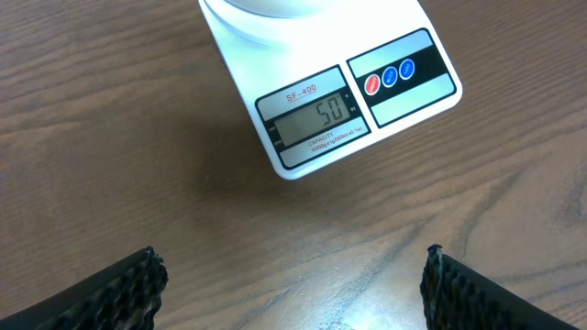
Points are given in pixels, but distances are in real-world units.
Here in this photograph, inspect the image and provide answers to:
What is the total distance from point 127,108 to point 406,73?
8.46 inches

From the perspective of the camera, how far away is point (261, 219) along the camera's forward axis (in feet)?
0.707

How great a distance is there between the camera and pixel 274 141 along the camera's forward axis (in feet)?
0.684

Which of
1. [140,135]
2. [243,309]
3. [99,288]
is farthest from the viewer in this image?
[140,135]

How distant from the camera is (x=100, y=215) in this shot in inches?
8.50

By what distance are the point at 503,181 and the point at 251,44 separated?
0.212m

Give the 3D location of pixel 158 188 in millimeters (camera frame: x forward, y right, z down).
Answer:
(220, -102, 17)

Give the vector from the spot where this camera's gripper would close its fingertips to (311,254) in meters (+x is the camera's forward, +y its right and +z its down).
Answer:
(0.116, 0.012, 0.029)

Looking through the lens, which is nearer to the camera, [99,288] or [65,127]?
[99,288]

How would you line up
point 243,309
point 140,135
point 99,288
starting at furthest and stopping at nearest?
point 140,135 → point 243,309 → point 99,288

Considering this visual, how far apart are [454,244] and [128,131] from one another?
25.6 cm

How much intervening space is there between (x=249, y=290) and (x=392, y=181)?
0.128m

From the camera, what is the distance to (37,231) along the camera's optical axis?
0.214m

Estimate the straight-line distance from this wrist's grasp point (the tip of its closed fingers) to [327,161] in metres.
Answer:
0.123

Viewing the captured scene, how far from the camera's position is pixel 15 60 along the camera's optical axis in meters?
0.240

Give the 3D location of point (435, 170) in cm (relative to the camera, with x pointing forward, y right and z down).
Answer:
(22.2, 10.4, 0.4)

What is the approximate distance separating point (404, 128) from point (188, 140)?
16.0 centimetres

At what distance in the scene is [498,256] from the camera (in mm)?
210

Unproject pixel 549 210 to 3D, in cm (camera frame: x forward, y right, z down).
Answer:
(21.6, 18.6, 3.3)

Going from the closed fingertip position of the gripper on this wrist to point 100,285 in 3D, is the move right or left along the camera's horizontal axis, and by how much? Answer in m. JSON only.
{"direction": "left", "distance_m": 0.047}

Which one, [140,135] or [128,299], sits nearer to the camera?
[128,299]

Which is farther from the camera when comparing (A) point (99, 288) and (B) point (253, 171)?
(B) point (253, 171)

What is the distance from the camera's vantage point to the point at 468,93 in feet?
0.765

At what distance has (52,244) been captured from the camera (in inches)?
8.35

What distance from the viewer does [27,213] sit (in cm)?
21.6

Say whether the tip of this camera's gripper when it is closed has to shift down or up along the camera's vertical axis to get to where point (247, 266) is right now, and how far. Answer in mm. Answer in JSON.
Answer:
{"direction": "down", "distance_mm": 37}

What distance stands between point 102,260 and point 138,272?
0.156 meters
